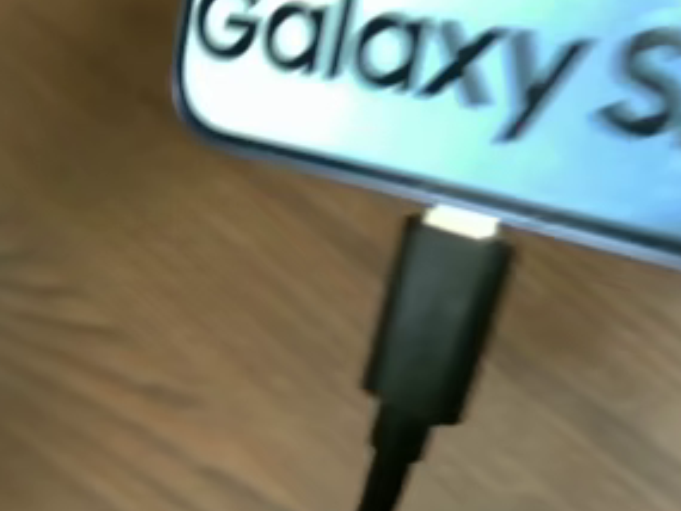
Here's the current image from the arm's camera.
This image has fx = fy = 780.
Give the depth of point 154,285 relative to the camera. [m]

0.319 meters

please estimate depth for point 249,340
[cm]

30.1 centimeters

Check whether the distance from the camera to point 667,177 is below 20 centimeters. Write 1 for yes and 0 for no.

1

